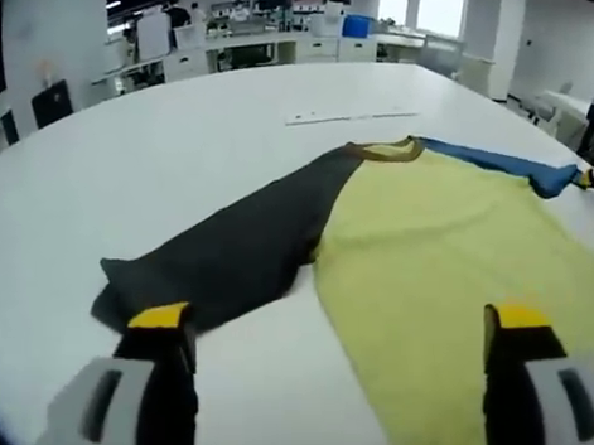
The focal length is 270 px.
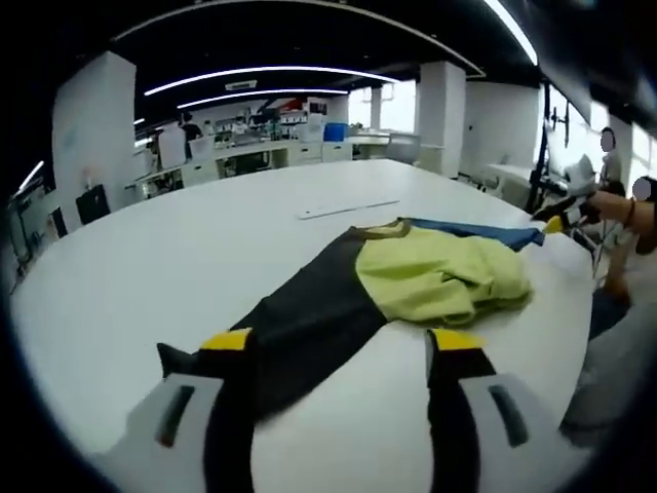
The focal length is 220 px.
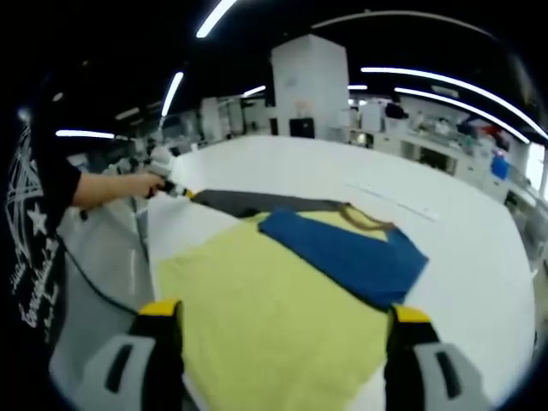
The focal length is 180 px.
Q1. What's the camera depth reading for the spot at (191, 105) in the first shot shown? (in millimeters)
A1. It's 613 mm away.

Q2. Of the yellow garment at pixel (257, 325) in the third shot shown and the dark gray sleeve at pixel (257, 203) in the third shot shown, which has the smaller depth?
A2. Looks like the yellow garment.

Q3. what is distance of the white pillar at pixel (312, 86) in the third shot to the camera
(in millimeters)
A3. Looks like 2249 mm.

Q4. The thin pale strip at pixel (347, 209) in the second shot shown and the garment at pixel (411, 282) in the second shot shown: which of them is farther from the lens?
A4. That's the thin pale strip.

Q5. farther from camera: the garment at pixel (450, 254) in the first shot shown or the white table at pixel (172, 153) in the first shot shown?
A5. The white table, it's more distant.

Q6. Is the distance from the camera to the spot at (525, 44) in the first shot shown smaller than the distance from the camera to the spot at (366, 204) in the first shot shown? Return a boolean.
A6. false

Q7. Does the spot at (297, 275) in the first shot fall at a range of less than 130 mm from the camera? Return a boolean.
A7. false

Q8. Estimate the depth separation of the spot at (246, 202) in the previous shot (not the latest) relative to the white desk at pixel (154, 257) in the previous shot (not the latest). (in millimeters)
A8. By about 245 mm.

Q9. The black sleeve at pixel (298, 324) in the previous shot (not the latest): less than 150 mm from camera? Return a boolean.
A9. false

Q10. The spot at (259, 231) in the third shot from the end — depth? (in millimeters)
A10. The camera is 278 mm from the spot at (259, 231) in the third shot from the end.

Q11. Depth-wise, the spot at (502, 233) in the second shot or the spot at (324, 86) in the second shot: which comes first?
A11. That's the spot at (502, 233) in the second shot.

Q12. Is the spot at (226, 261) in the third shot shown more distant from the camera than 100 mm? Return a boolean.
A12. true

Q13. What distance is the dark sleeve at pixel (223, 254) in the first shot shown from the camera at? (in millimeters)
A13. That's 258 mm.

